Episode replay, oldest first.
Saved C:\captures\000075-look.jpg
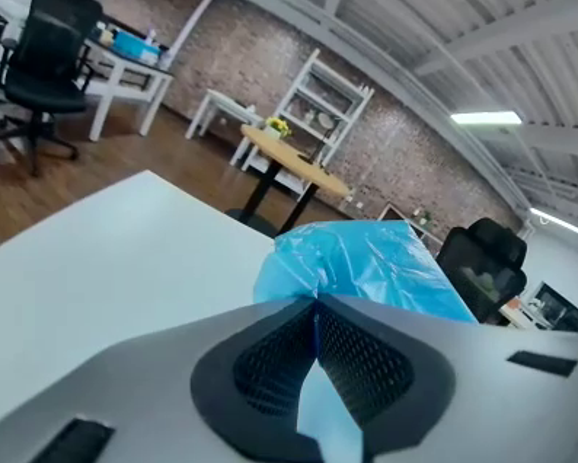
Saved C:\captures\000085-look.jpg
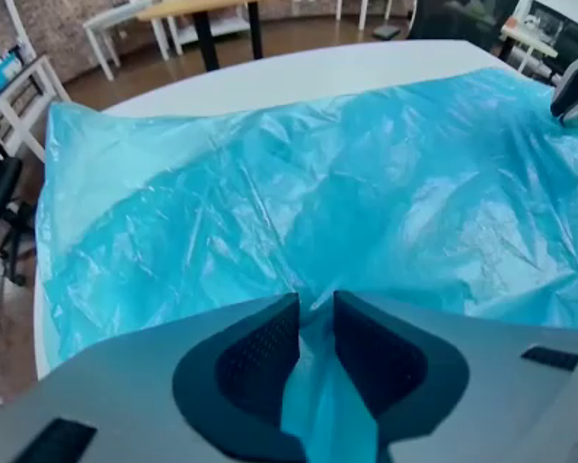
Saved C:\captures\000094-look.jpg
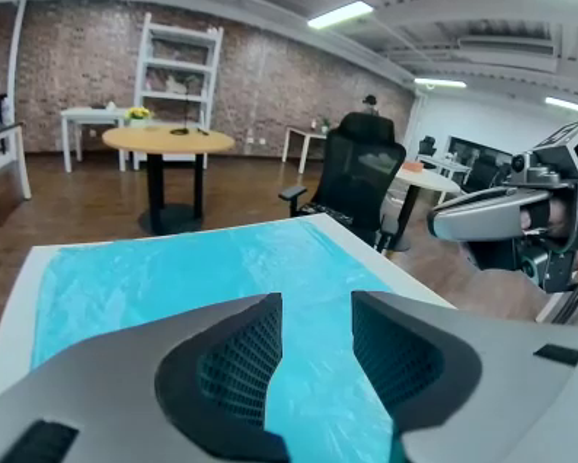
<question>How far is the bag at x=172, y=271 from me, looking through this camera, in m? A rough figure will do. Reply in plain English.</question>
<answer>0.4 m or so.</answer>
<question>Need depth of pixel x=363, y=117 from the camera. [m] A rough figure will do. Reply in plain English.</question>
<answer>It's roughly 1.1 m from the lens.</answer>
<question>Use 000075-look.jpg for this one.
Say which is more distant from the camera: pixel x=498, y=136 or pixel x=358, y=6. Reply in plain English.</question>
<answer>It would be pixel x=498, y=136.</answer>
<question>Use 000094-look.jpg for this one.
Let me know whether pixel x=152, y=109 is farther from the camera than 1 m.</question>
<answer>Yep</answer>
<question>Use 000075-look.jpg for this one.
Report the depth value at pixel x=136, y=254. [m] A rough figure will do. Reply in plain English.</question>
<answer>Maybe 0.2 m.</answer>
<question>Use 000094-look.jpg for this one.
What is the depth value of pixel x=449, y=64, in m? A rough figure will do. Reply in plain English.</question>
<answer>Looks like 3.0 m.</answer>
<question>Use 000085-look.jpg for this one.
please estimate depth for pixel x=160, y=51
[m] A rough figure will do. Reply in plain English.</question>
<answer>Somewhere near 2.1 m.</answer>
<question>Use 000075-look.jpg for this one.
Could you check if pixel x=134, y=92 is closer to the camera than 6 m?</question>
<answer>Yep</answer>
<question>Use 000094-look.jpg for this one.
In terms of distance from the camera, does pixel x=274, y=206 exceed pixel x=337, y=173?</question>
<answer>Yep</answer>
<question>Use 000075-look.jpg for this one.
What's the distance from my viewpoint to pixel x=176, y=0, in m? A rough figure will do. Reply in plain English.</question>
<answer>It's roughly 2.3 m from the lens.</answer>
